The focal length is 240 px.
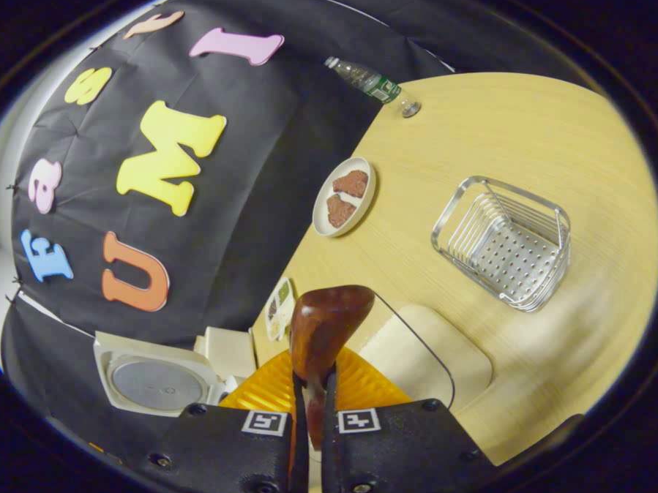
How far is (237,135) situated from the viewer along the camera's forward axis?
584 mm

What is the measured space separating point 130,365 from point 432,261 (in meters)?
0.491

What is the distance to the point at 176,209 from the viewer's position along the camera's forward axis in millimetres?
625

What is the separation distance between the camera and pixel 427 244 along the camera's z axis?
0.300 m

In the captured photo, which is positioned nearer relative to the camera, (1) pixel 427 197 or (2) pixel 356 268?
(1) pixel 427 197

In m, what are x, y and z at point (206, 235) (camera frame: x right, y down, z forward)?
(-0.392, -0.044, 0.680)

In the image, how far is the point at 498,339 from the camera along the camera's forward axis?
0.547ft

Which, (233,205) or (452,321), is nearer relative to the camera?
(452,321)

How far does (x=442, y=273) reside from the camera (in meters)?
0.263

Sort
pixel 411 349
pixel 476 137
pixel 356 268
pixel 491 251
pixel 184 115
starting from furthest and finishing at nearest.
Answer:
pixel 184 115 → pixel 356 268 → pixel 476 137 → pixel 411 349 → pixel 491 251

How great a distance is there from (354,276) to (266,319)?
0.395m

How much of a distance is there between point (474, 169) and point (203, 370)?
0.541 metres

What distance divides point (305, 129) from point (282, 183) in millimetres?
205

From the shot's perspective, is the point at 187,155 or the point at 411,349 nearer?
the point at 411,349

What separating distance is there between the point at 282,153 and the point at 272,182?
0.104 metres

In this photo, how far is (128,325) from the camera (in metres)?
0.690

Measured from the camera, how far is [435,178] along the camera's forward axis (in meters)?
0.322

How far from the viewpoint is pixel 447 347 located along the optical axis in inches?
7.89

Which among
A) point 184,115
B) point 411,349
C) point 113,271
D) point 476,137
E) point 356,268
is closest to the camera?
point 411,349

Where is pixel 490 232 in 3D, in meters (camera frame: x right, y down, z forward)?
(0.179, -0.018, 0.213)

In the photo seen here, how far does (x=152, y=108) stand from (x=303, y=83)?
0.502 metres

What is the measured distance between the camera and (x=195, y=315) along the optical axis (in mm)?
769

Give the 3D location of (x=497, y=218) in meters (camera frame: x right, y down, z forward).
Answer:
(0.188, -0.037, 0.210)
